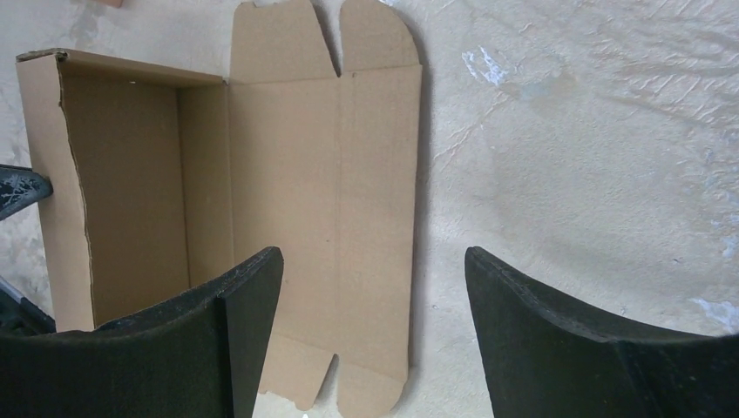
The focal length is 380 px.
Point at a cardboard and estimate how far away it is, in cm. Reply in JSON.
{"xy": [204, 169], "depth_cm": 27.7}
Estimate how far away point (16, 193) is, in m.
0.19
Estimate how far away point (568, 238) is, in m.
0.18
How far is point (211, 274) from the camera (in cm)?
29.0
